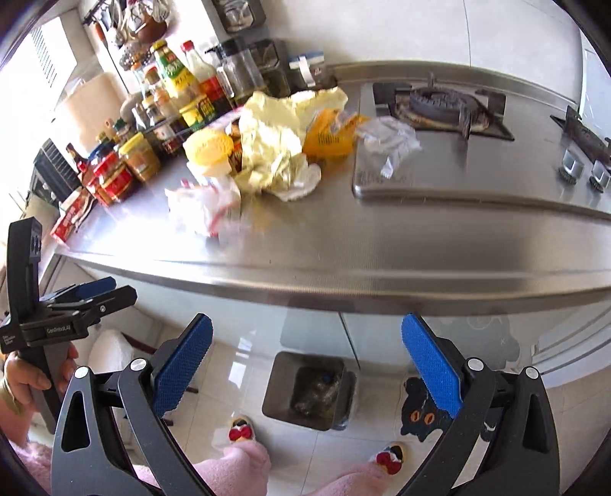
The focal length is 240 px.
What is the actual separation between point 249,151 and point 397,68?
49.8 centimetres

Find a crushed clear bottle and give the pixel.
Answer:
(319,393)

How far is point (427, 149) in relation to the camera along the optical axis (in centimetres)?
22.7

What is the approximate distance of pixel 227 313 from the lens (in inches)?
16.46

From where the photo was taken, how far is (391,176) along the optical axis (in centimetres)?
21.1

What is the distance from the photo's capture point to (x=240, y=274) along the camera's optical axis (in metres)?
0.203

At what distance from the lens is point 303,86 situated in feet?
1.460

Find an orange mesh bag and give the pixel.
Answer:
(332, 136)

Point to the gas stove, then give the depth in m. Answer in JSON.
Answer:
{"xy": [443, 107], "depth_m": 0.246}

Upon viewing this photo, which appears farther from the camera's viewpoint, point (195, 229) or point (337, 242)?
point (195, 229)

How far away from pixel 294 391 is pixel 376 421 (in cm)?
36.4

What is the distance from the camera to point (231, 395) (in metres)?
0.875

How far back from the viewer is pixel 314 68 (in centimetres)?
41.0

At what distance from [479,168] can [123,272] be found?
495 millimetres

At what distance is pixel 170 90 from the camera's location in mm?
329

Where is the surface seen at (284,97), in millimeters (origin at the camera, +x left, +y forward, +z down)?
(50, 489, -377)

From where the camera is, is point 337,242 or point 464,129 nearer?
point 337,242

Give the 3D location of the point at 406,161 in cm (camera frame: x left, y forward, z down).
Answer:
(-10.8, 22.2, -9.5)

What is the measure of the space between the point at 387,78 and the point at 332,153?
1.379ft

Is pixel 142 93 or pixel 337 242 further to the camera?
pixel 142 93
